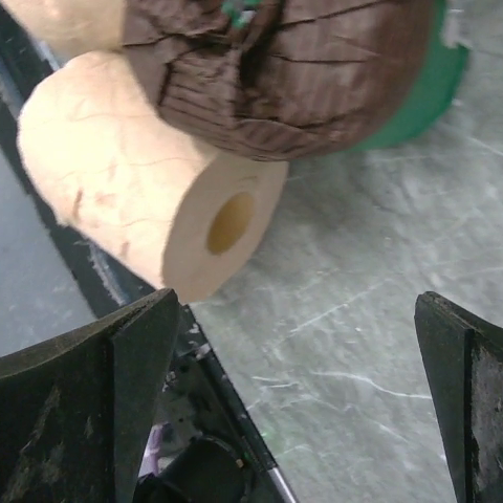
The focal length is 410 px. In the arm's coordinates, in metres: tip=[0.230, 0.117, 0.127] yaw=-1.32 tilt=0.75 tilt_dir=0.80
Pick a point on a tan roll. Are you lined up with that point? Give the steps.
Tan roll: pixel (180, 209)
Spot straight below the gripper: (392, 232)
Offset right in the picture ≈ -0.071 m
Offset up in the picture ≈ 0.024 m
Picture right, in the arm's axes = (cos(yaw), sin(yaw)) = (cos(-1.32), sin(-1.32)) = (0.248, -0.969)
Picture up, in the arm's axes = (-sin(yaw), cos(yaw)) = (0.969, 0.248)
Move = offset right × picture right + offset up × picture up = -0.071 × (0.248, -0.969) + 0.024 × (0.969, 0.248) = (0.006, 0.075) m
Goal = tip + move = (0.230, 0.117) + (0.006, 0.075) = (0.236, 0.192) m
Length of the move = √(0.006² + 0.075²) = 0.075 m
Lined up (within 0.02 m)? 0.075 ≥ 0.02, so no
